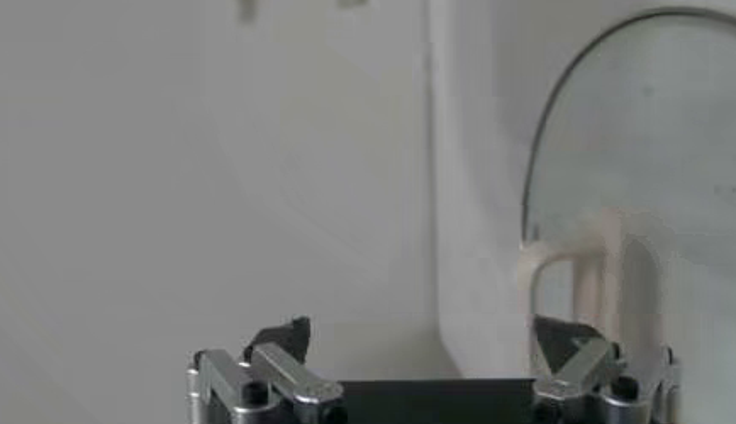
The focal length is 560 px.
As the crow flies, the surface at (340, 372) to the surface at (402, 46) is 411 mm.
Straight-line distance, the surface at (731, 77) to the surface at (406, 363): 588 mm.
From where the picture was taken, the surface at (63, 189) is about 625 mm away.
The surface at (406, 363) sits 734 mm from the camera.
